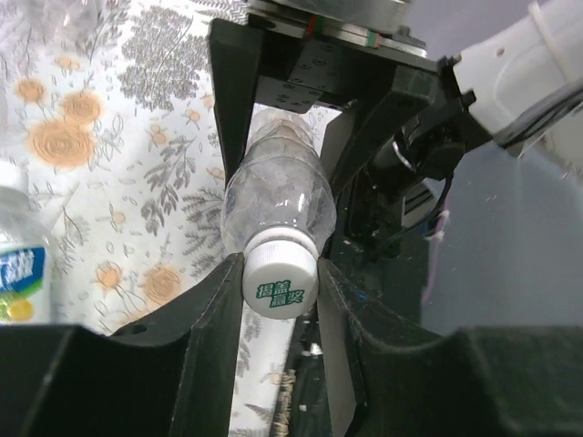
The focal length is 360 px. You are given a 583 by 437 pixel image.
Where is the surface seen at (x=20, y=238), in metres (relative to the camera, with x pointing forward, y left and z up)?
(0.192, 0.144, -0.009)

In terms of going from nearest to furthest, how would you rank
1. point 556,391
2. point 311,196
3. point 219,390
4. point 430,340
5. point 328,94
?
point 556,391
point 430,340
point 219,390
point 311,196
point 328,94

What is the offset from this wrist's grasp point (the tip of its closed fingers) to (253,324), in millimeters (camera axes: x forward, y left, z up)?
(143, 24, -66)

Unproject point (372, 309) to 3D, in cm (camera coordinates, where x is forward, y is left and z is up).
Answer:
(9.1, -2.2, -2.2)

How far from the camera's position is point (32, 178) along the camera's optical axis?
0.265m

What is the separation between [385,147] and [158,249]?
0.260m

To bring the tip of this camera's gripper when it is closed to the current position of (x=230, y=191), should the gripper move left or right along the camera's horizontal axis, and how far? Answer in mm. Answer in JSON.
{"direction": "left", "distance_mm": 25}

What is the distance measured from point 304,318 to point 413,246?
0.566 ft

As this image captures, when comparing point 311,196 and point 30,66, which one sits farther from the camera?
point 30,66

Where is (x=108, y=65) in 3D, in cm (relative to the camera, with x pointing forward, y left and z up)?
(33.7, 16.7, 14.9)

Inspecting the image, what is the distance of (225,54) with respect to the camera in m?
0.142

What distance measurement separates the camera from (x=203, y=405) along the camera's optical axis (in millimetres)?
77

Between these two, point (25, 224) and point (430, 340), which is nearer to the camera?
point (430, 340)

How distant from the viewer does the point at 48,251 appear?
0.668 feet

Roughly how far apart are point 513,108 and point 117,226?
1.112ft

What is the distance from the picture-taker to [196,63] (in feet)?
1.273

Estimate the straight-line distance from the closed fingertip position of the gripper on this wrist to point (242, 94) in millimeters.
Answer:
80

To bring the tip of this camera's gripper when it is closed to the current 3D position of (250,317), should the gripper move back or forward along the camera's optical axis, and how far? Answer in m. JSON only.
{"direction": "forward", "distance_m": 0.145}

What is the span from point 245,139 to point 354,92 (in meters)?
0.062

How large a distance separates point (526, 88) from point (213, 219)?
0.280 metres

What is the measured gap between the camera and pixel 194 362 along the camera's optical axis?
0.069m

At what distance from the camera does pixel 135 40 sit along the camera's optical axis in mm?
364

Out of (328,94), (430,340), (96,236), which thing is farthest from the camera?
(96,236)

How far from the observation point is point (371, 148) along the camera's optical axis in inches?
7.41

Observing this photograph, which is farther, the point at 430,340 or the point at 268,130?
the point at 268,130

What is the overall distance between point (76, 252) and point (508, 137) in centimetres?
68.8

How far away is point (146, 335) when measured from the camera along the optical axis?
2.72 inches
